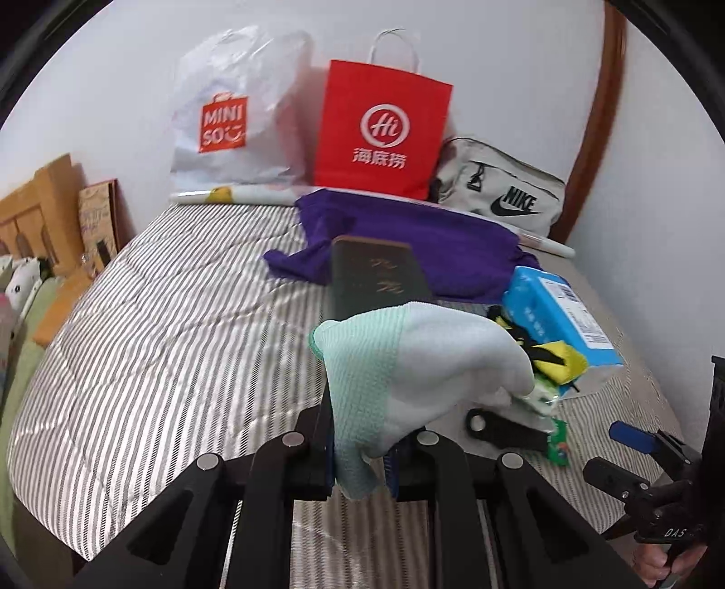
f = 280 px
Input: How far away from the viewer does the point at (x=334, y=446) sit? I need it in centimeters.
Output: 8.1 cm
Input: Taking 4.5 cm as the threshold, is the mint-green cuff beyond it from the camera? (yes/no)
Output: yes
Input: Estimate how far from the lens the Nike bag is. I need it in centimeters.
Output: 47.7 cm
Input: The point at (x=337, y=368): less than 5 cm from camera? (yes/no)
Output: no
Input: Looking at this photo, what's the depth of the Miniso plastic bag? I need it in centimeters.
Output: 32.1 cm
Input: I'm trying to figure out if the red paper bag or the point at (x=353, y=84) is closer to the camera. Which?
Output: the point at (x=353, y=84)
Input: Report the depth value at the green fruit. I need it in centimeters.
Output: I don't see any green fruit in this image.
